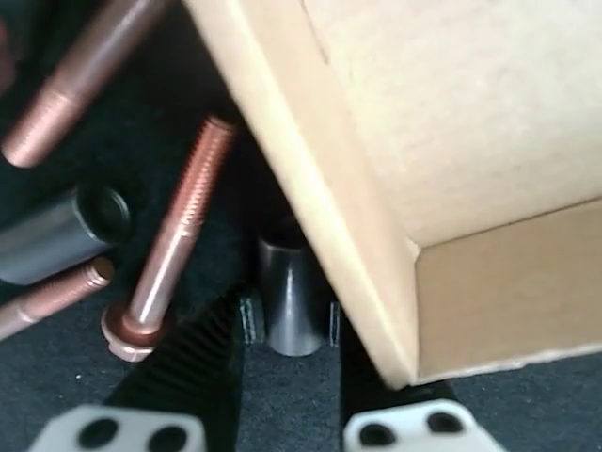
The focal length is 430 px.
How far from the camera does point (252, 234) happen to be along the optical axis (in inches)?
4.84

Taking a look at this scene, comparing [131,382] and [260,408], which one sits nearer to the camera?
[131,382]

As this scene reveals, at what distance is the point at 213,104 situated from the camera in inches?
4.14

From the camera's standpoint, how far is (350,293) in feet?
0.262

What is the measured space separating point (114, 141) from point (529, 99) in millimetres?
100

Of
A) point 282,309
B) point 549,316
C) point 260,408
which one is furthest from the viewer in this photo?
point 260,408

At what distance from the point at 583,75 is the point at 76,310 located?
15.7 cm

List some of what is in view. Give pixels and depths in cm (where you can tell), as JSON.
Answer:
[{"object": "bolt", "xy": [174, 245], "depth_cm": 11.3}, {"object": "dark sleeve", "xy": [293, 297], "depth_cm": 11.3}, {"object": "box wall", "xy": [310, 188]}]

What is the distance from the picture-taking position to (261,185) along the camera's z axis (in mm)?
116

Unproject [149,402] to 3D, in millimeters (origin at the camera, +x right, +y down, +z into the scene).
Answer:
(-28, 35, 83)

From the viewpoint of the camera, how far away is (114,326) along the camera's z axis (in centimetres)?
12.9

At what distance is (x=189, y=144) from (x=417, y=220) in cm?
6.2

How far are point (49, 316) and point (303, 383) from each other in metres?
0.090

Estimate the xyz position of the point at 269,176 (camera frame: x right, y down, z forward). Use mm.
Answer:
(-7, -11, 115)

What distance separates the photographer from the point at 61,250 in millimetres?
116

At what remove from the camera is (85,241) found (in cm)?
11.3

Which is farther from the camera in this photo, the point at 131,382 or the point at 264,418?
the point at 264,418

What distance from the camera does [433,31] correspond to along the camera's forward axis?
9.0 centimetres
